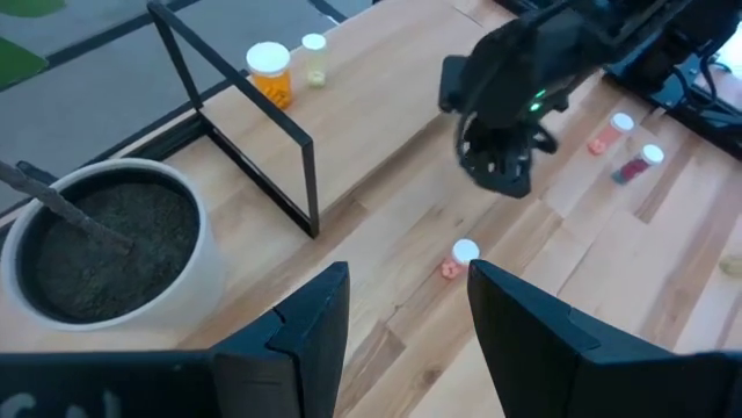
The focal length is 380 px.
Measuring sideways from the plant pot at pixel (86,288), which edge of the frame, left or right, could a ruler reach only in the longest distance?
Right
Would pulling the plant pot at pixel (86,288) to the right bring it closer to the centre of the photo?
Yes
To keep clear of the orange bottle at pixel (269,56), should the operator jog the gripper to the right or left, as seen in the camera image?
Right
